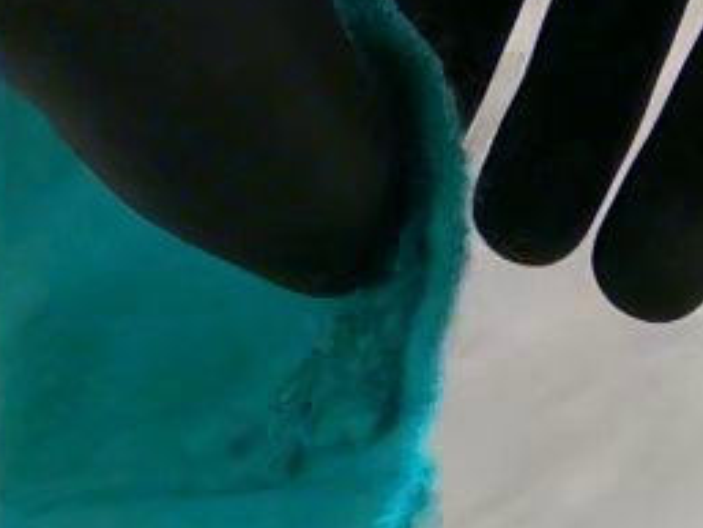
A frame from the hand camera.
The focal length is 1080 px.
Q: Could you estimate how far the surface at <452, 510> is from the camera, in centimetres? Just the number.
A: 54.9
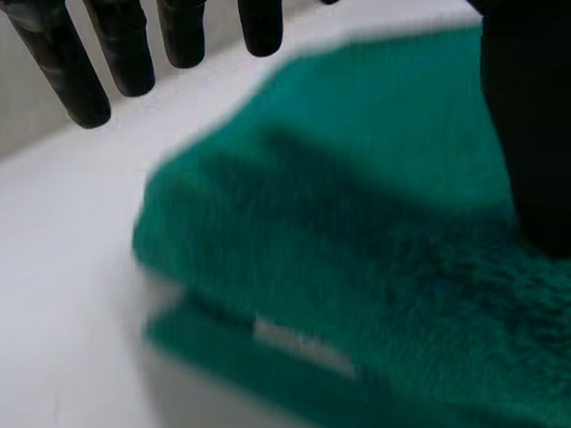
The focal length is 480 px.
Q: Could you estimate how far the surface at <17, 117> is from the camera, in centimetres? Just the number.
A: 59.5
